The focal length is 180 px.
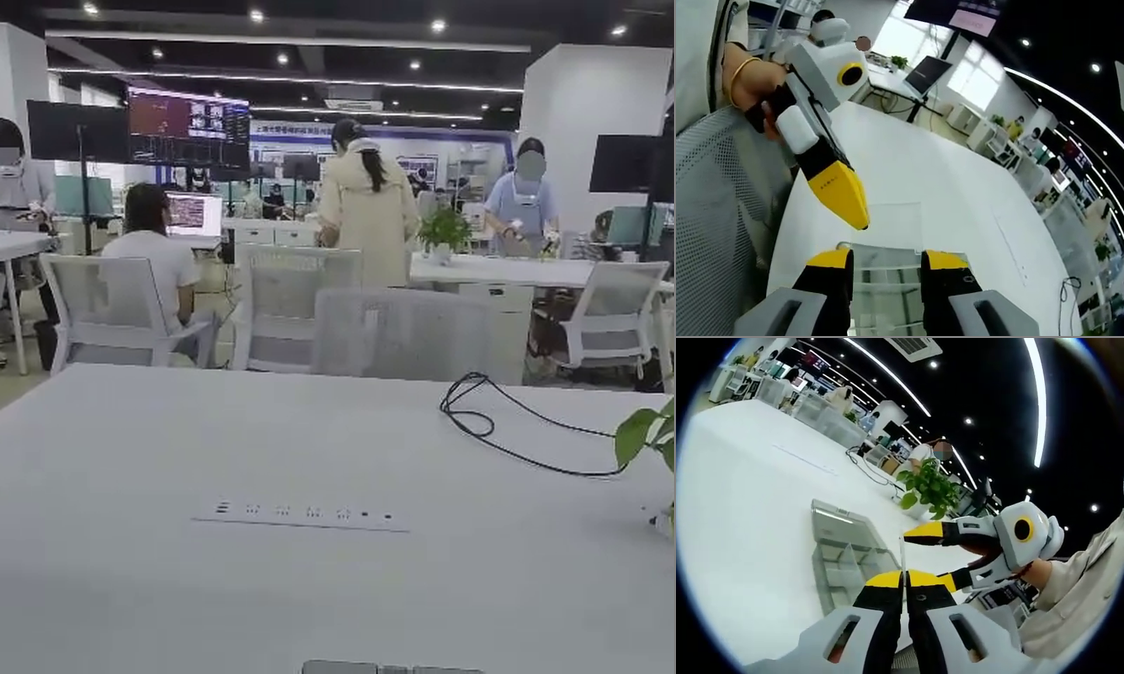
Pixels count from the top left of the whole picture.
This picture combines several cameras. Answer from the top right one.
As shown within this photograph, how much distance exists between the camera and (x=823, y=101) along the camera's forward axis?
156 millimetres

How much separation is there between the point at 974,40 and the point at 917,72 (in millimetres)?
4642

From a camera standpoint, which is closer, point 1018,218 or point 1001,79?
point 1018,218

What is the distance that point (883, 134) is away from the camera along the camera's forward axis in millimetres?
577

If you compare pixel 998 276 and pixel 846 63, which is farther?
pixel 998 276

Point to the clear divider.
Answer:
[896, 222]

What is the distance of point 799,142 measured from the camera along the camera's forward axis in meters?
0.091

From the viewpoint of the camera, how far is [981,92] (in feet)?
15.177

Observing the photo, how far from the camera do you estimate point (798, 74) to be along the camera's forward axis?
11.5 cm

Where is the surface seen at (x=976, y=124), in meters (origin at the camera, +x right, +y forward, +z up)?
(2.100, 4.479, 1.199)

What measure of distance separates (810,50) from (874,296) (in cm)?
28.8

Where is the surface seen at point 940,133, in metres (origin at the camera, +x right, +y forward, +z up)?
(0.861, 3.631, 0.724)

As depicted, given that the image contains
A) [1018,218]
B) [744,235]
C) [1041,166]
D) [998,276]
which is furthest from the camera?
[1041,166]

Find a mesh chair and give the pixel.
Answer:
(684, 243)

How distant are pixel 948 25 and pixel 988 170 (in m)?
0.767

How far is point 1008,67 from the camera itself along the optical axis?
13.574ft

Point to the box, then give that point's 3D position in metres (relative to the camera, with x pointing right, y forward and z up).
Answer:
(878, 299), at (-0.026, 0.193, -0.179)

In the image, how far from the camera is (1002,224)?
1.656 feet

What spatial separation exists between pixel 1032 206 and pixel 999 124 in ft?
11.239

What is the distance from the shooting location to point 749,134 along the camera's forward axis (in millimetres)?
170
